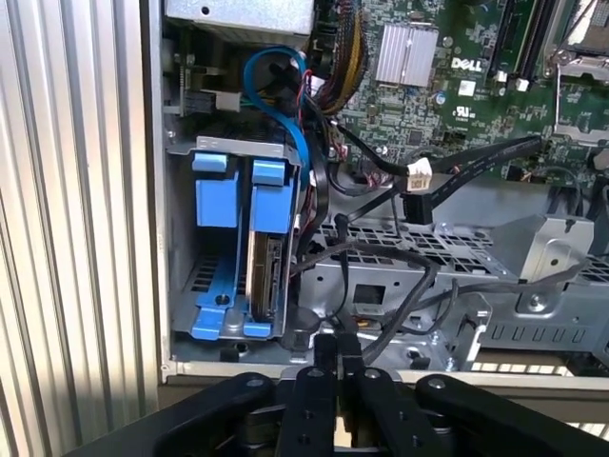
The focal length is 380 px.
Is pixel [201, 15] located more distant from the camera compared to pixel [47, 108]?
no

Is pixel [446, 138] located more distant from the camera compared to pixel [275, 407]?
yes

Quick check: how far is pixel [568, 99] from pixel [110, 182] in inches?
around 16.5 in

